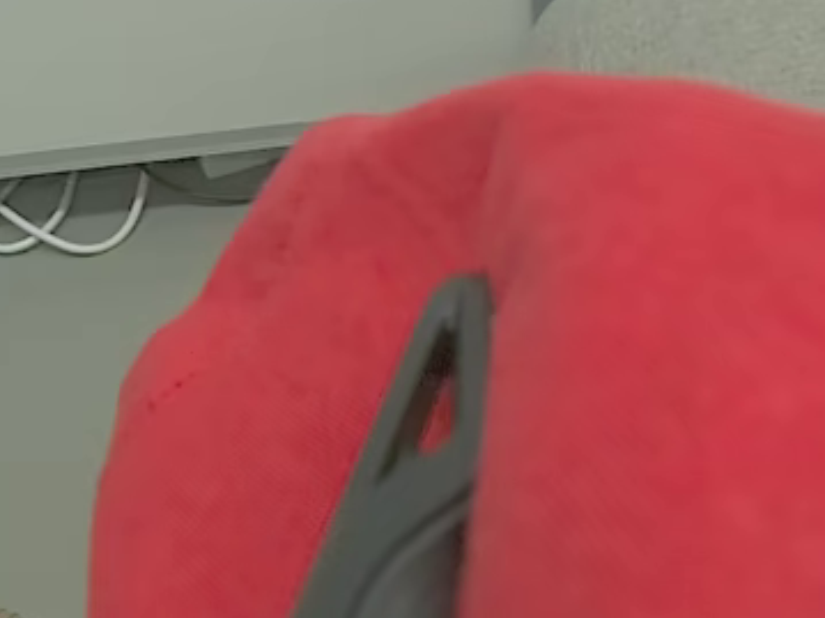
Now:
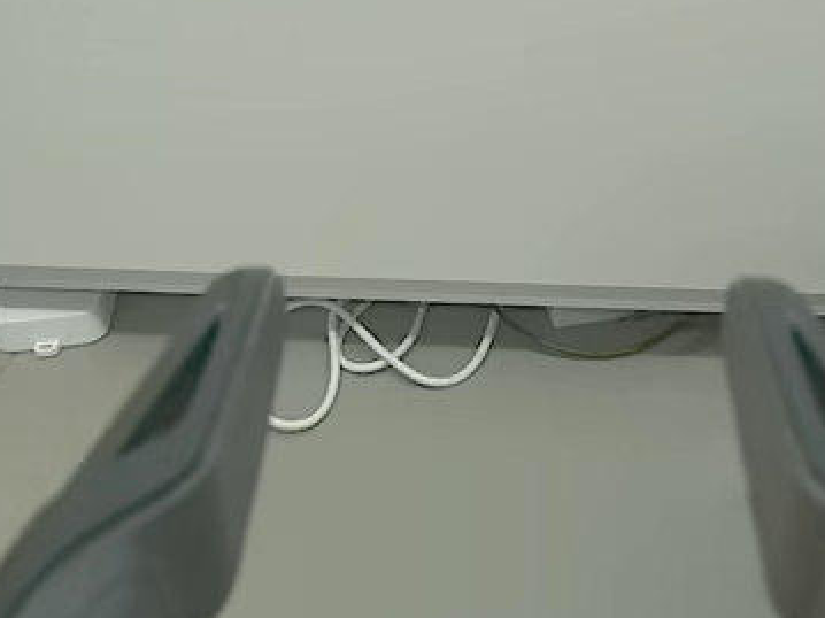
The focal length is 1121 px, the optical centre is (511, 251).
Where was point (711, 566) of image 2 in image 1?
hidden
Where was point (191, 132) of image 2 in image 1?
out of view
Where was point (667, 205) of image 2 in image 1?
[284, 41]
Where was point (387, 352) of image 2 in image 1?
[36, 229]
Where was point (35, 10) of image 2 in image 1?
out of view
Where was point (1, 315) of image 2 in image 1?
out of view
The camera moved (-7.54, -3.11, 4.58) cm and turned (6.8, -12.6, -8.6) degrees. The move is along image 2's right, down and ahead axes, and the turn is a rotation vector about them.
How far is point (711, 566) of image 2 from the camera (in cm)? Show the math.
Same point in image 1: hidden, so can't triangulate
Estimated depth ~ 71.4 cm
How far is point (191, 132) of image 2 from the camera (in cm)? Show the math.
Same point in image 1: out of view, so can't triangulate
Estimated depth ~ 80.1 cm
